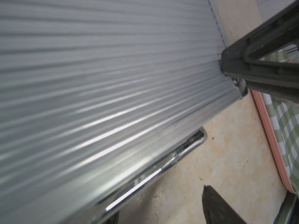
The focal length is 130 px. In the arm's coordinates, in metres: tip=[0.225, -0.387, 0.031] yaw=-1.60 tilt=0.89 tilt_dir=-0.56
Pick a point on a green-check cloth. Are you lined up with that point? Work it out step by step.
Green-check cloth: at (294, 139)
Where the gripper would land if lowered vertically: (147, 183)
Offset right in the picture ≈ 0.395 m
Offset up in the picture ≈ 0.052 m
Picture right, in the arm's axes = (cos(yaw), sin(yaw)) = (cos(-1.60), sin(-1.60)) = (-0.029, -1.000)
Picture up, in the arm's axes = (-sin(yaw), cos(yaw)) = (1.000, -0.029)
Move = offset right · picture right + offset up · picture up = 0.395 · (-0.029, -1.000) + 0.052 · (1.000, -0.029) = (0.041, -0.397) m
Target = tip + move = (0.225, -0.387) + (0.041, -0.397) = (0.266, -0.784) m
Distance to move = √(0.041² + (-0.397)²) = 0.399 m
Lined up (within 0.02 m)? 0.399 ≥ 0.02, so no
